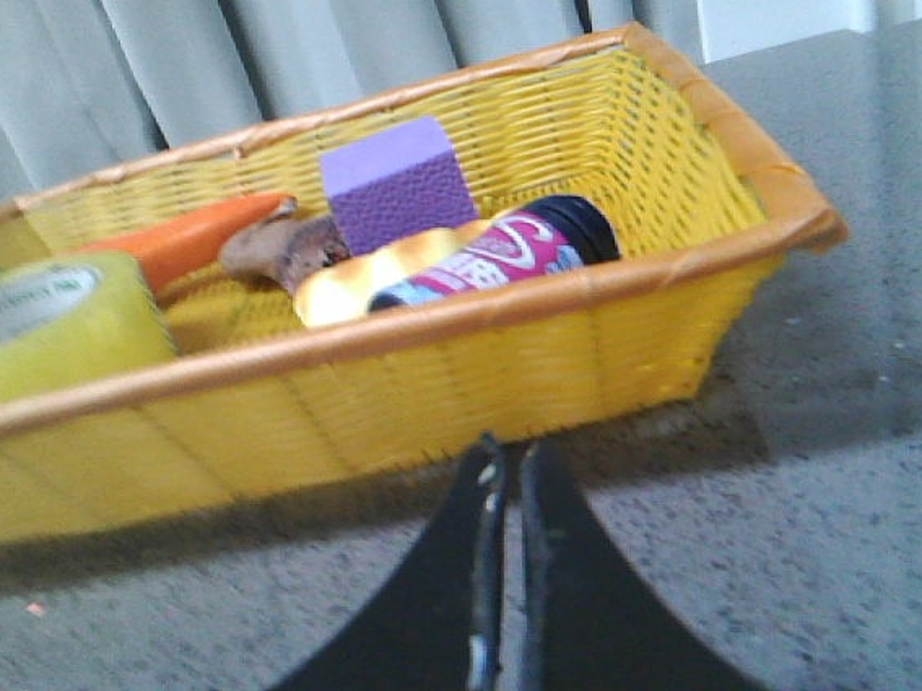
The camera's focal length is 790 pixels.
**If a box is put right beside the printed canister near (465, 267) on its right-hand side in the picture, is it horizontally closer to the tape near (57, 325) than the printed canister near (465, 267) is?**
No.

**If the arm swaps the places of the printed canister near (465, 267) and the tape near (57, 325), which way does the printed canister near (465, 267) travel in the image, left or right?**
Left.

